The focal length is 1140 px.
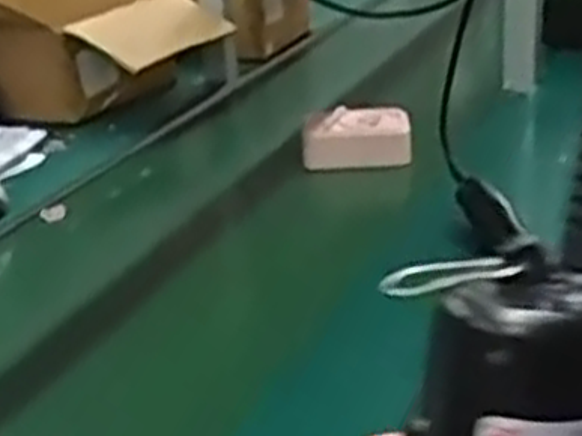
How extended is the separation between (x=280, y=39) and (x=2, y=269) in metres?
0.763

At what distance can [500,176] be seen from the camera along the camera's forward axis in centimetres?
169.9

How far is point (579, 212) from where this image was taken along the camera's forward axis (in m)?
0.193

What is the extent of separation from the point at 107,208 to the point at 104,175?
0.123 ft

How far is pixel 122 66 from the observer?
1.502 m

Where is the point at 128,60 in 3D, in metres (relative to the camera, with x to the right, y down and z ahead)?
(-0.209, -0.202, 1.495)

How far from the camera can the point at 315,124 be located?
52.49 inches

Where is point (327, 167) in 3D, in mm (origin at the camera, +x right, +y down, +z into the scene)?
(42, -58, 1327)

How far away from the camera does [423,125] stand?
1318 mm

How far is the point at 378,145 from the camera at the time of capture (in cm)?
133.4

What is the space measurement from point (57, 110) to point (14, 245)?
377mm

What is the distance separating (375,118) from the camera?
1366mm

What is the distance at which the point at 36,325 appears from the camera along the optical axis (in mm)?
1260

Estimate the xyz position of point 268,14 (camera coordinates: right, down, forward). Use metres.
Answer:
(-0.035, -0.316, 1.804)

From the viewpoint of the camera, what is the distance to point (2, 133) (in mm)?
1443

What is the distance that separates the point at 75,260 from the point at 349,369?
609 mm
